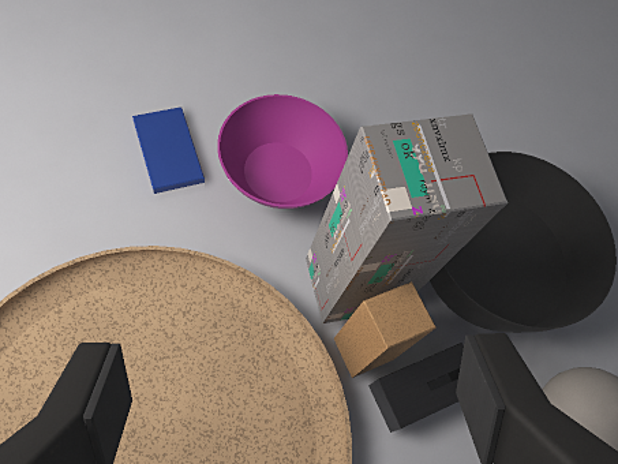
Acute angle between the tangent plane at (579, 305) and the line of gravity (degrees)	13
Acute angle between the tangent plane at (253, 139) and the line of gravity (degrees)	38
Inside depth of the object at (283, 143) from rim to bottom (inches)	1.4
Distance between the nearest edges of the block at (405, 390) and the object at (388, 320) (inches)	0.4
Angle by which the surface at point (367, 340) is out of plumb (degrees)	0
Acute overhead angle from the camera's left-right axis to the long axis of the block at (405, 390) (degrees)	24
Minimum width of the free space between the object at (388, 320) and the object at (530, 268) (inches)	1.8
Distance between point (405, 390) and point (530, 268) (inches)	6.2
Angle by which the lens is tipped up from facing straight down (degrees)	27
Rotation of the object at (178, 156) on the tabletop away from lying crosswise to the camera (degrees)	70
